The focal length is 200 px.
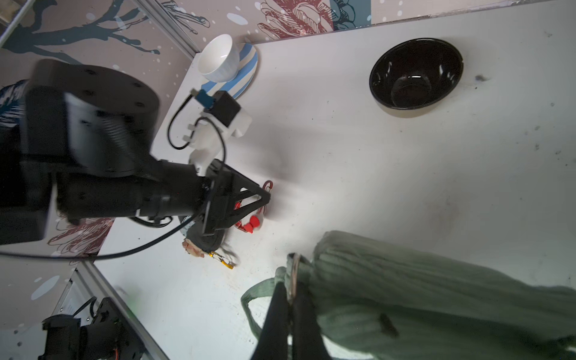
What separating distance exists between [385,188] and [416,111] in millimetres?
109

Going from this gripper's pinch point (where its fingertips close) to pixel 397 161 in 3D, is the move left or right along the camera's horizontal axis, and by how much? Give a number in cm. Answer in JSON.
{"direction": "right", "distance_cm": 16.7}

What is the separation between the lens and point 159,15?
0.643 metres

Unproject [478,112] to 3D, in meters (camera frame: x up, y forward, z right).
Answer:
(0.086, 0.286, 0.268)

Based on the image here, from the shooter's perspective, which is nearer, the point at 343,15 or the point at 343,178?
the point at 343,178

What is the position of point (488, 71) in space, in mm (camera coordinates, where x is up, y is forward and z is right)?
(146, 297, 294)

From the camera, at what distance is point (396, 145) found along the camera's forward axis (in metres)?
0.321

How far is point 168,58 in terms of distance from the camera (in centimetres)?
70.4

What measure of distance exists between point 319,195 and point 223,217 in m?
0.174

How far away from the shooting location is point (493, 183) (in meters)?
0.255

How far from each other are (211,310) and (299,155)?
0.316m

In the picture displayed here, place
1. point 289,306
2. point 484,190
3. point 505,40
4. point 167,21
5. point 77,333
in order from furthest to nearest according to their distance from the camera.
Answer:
point 167,21 → point 77,333 → point 505,40 → point 484,190 → point 289,306

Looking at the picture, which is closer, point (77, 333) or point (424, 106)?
point (424, 106)

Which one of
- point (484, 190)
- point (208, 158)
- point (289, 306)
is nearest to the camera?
point (289, 306)

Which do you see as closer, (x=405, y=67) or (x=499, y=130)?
(x=499, y=130)

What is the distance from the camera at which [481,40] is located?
12.37 inches

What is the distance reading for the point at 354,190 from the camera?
328 mm

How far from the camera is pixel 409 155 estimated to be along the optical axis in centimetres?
30.7

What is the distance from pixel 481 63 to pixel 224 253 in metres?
0.522

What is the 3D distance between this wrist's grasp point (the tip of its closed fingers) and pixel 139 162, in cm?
15.5

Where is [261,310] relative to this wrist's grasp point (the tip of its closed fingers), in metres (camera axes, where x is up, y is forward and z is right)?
(-0.152, 0.236, -0.045)

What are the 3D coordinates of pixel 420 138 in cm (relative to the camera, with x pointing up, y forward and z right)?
(5.6, 30.8, 20.1)

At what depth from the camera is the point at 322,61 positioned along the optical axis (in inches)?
17.51

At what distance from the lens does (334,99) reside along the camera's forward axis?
39.9 cm

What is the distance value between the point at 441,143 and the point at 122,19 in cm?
85.5

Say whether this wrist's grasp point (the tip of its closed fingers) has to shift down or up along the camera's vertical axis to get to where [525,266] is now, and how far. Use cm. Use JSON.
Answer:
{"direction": "down", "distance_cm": 4.1}

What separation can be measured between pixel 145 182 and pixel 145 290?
407 mm
